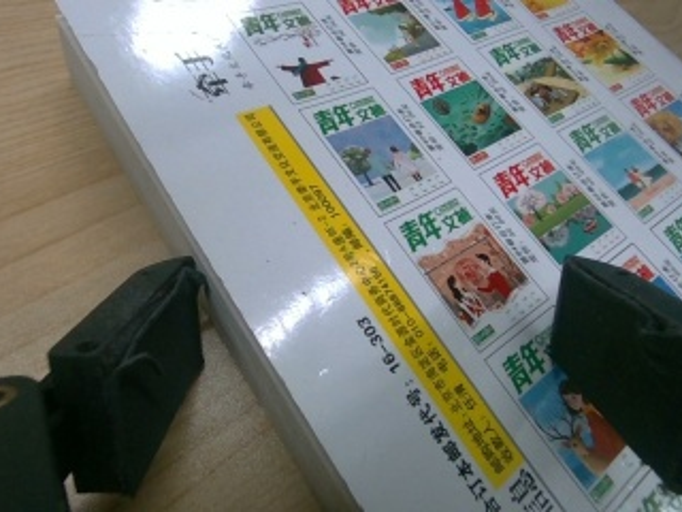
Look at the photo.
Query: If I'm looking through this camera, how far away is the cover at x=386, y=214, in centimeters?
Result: The cover at x=386, y=214 sits about 10.6 cm away.
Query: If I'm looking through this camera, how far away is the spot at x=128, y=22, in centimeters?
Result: The spot at x=128, y=22 sits about 11.0 cm away.
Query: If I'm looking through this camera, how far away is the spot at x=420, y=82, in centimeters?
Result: The spot at x=420, y=82 sits about 13.1 cm away.
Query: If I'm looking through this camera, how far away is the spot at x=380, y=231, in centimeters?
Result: The spot at x=380, y=231 sits about 10.3 cm away.
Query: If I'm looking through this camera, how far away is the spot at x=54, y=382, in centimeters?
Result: The spot at x=54, y=382 sits about 6.1 cm away.
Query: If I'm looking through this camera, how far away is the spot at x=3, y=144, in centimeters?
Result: The spot at x=3, y=144 sits about 11.4 cm away.
